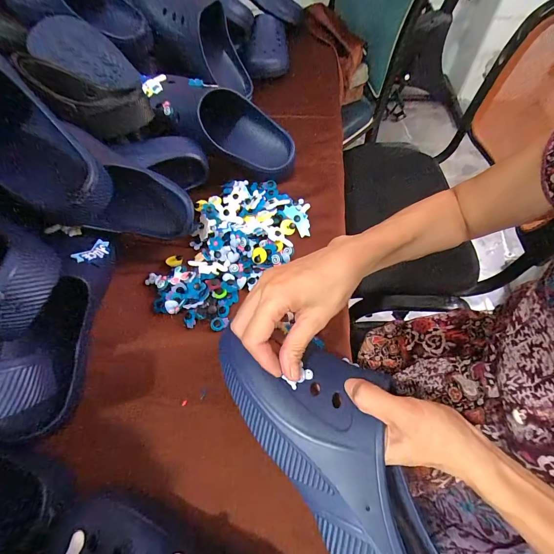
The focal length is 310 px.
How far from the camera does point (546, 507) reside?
21.4 centimetres

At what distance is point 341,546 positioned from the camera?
0.213 metres

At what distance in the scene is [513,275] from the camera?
64.0 centimetres

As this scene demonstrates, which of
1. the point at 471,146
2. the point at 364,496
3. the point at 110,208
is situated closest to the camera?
the point at 364,496

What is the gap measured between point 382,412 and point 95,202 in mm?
412

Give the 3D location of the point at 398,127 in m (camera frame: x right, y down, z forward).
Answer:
(0.706, -0.871, 1.791)

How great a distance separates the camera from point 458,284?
2.187ft

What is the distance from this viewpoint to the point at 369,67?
0.954 metres

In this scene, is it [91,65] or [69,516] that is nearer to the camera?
[69,516]

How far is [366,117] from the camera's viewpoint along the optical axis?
3.293ft

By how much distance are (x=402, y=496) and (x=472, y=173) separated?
5.452 feet

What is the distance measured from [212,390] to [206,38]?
2.291 feet

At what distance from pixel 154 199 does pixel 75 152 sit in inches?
3.99

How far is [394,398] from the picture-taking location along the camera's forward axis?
0.744 feet

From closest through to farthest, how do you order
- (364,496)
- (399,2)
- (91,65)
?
(364,496)
(91,65)
(399,2)

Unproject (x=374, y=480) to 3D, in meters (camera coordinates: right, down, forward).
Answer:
(0.070, 0.146, 0.220)

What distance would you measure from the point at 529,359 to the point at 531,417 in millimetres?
50

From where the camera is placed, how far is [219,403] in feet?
1.258

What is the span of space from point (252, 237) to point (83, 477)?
1.164 ft

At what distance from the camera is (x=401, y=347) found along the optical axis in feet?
1.552

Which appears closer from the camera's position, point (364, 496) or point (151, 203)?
point (364, 496)

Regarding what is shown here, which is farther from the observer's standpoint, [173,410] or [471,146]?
[471,146]

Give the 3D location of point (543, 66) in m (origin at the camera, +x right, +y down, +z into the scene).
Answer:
(1.312, -1.033, 1.512)
